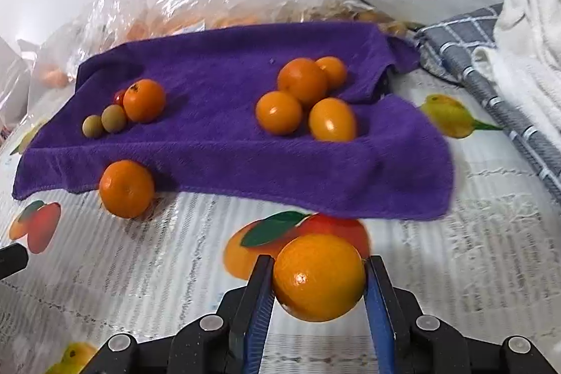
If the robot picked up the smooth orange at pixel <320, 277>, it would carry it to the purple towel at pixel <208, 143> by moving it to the left in the frame.
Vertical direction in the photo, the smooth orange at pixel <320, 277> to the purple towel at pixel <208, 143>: up.
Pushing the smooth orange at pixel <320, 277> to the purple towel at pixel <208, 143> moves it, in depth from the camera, farther
